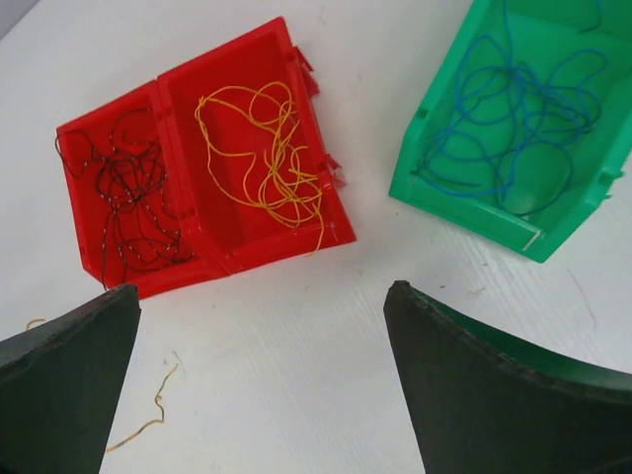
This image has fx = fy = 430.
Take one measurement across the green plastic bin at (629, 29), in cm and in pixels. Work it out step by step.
Real size ≈ 12.0 cm
Edges: (448, 51), (631, 147)
Size in the image = √((631 - 448)² + (147 - 51)²) = 207 px
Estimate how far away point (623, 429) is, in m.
0.051
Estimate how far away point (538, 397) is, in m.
0.067
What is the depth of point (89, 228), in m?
0.399
